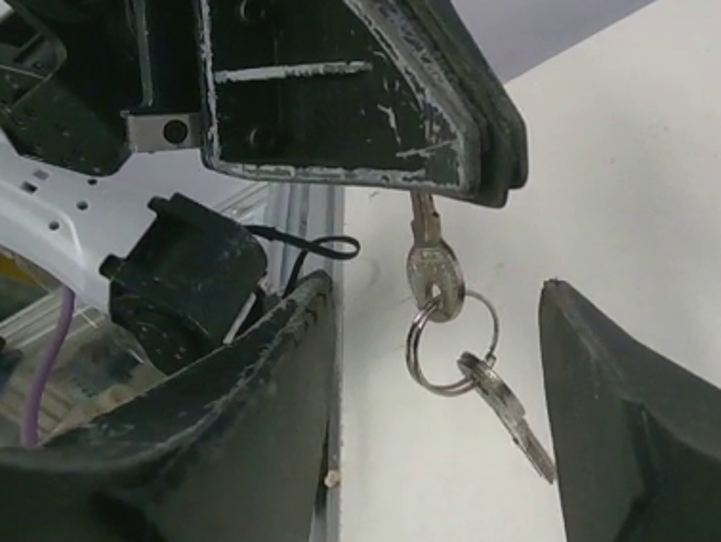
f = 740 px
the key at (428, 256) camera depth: 14.9 centimetres
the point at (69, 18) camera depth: 26.7 centimetres
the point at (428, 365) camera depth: 45.5 centimetres
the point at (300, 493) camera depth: 11.8 centimetres
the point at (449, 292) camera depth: 14.8 centimetres
